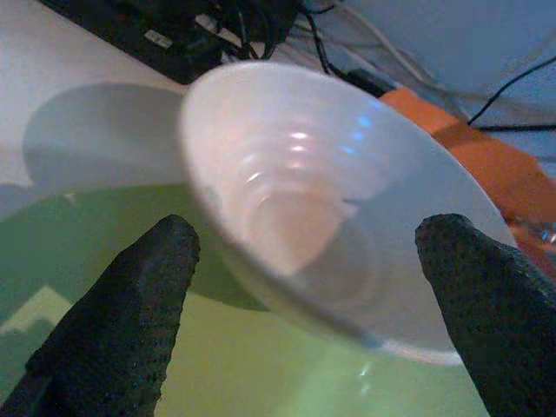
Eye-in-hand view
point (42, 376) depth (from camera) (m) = 0.054
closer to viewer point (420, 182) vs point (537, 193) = point (420, 182)
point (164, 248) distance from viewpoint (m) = 0.080
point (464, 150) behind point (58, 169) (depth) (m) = 0.154
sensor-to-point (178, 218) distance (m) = 0.096
